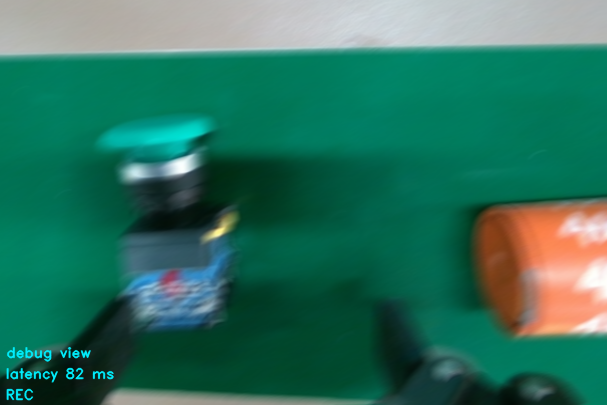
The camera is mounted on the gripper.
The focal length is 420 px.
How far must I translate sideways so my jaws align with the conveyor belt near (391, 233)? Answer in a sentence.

Taken left-right from the claw, the conveyor belt near (391, 233) is located 5.3 centimeters to the right.

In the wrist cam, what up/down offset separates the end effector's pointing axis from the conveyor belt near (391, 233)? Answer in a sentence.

Seen from the wrist camera, the conveyor belt near (391, 233) sits off the gripper axis vertically, at 3.0 centimeters up.

